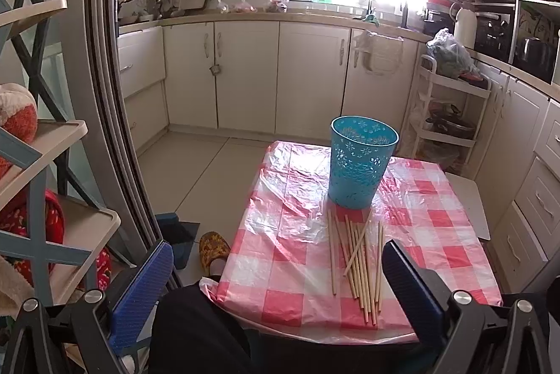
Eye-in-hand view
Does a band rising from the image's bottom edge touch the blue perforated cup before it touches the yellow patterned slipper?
no
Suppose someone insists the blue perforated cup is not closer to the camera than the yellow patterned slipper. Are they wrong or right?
wrong
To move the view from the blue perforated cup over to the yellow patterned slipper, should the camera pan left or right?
left
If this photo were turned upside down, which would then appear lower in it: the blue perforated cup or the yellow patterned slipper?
the blue perforated cup
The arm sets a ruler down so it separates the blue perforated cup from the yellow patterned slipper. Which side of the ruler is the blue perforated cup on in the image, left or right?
right
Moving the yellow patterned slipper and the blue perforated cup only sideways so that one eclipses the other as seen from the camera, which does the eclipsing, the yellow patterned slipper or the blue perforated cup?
the blue perforated cup
